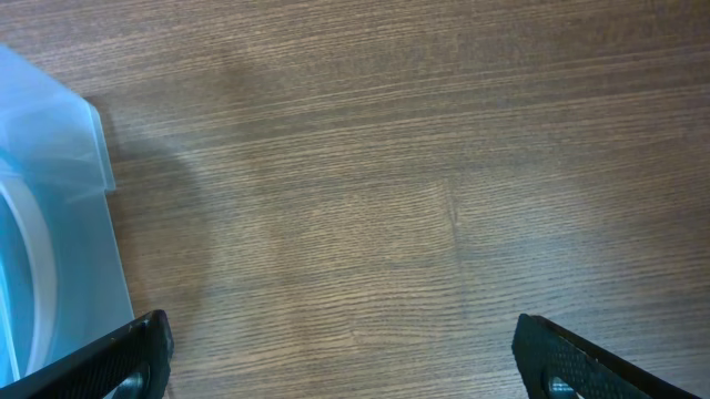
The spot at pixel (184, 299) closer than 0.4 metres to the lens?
yes

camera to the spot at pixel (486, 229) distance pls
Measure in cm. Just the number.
23.8

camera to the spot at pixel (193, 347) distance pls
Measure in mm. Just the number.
232

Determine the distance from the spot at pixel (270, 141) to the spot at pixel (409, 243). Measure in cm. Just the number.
11.7

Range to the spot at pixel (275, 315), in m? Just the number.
0.233

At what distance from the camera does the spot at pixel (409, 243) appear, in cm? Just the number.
23.8

